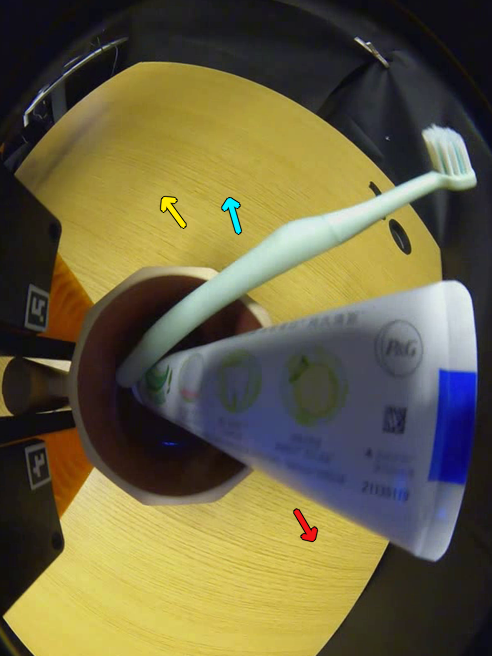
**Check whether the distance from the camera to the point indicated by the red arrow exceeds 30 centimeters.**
no

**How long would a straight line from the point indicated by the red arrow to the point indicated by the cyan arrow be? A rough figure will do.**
31 centimeters

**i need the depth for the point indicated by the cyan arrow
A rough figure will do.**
23 centimeters

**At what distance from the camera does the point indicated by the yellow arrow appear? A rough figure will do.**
21 centimeters

